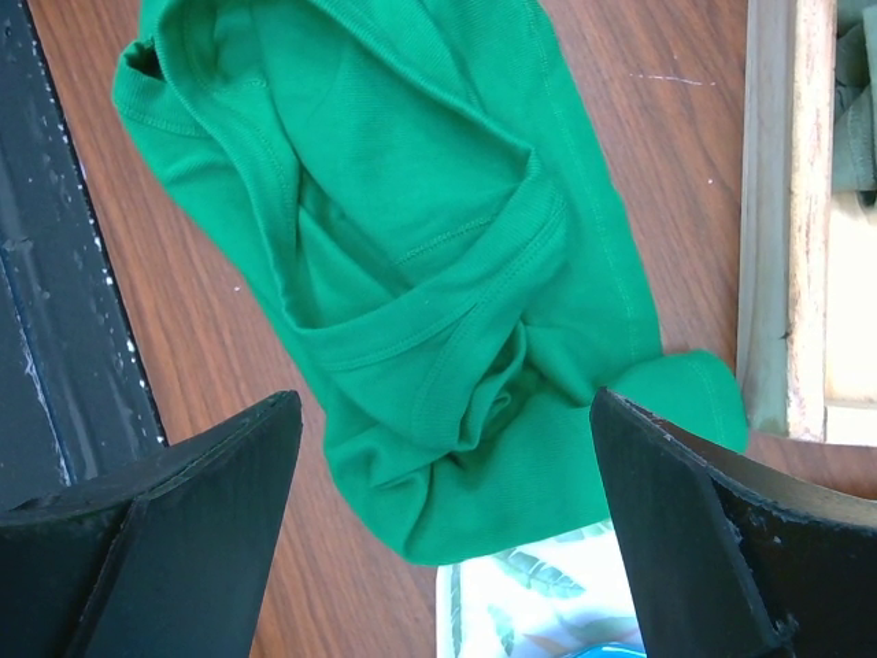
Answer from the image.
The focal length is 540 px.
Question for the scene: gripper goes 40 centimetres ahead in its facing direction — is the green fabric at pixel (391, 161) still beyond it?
No.
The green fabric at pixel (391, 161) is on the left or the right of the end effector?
left
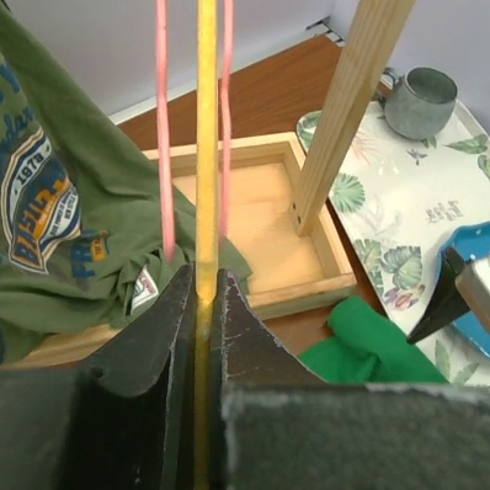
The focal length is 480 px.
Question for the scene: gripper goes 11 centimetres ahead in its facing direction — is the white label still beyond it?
Yes.
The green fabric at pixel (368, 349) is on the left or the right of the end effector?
right
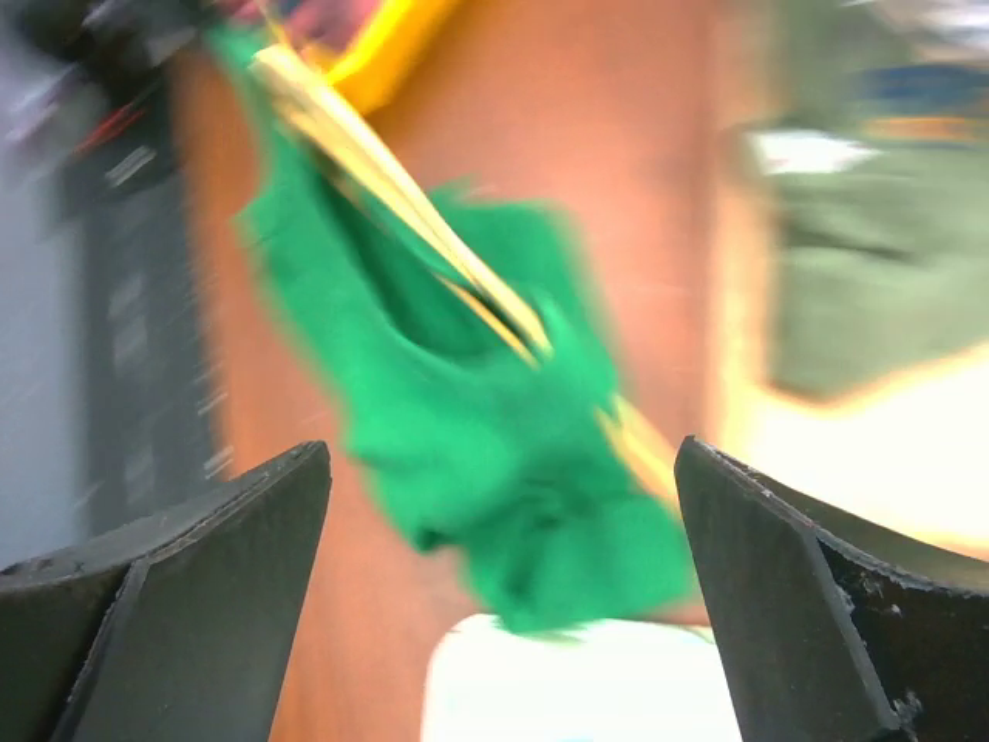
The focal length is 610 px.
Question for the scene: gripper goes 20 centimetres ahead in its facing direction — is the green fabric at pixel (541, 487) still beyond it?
No.
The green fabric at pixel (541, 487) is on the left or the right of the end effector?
right
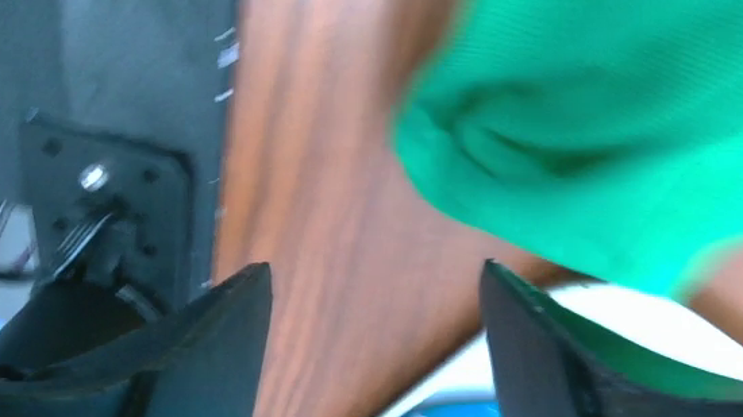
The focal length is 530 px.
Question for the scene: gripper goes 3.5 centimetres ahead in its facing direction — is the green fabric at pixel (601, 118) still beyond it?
Yes.
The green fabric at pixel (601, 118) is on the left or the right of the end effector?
right
